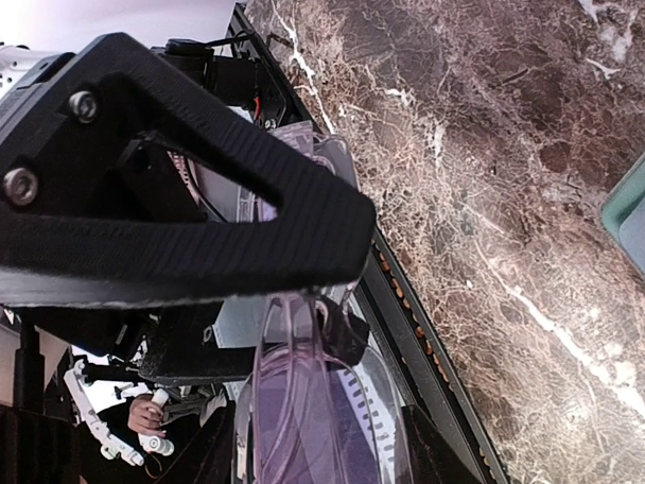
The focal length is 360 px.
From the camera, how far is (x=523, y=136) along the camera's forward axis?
0.538ft

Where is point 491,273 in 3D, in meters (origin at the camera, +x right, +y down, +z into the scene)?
(0.095, 0.018, 0.189)

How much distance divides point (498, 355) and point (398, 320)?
8.4cm

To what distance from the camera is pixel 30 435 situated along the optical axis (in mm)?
63

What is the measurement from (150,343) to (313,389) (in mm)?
59

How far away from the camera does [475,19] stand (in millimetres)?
175

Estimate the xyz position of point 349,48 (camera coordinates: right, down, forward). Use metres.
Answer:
(0.023, -0.163, 0.277)

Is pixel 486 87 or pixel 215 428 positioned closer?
pixel 215 428

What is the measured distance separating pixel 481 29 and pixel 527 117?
62 millimetres

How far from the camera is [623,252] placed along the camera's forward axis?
0.125 metres

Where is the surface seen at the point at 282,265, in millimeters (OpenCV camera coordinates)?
(-7, 4, 60)

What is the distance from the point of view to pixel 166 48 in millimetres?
324

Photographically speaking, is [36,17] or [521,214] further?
[36,17]

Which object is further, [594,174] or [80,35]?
[80,35]

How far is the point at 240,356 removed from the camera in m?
0.109

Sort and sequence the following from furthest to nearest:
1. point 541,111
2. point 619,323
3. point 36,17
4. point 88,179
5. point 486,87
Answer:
point 36,17, point 486,87, point 541,111, point 619,323, point 88,179

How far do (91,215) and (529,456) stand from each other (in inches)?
9.21

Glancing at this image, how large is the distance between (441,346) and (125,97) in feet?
0.725

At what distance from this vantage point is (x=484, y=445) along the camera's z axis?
7.48 inches

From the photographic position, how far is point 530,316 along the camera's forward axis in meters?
0.168

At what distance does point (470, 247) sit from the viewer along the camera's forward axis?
20.0 cm

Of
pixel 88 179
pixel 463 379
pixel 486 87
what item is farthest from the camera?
pixel 463 379

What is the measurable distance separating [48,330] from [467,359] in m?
0.212
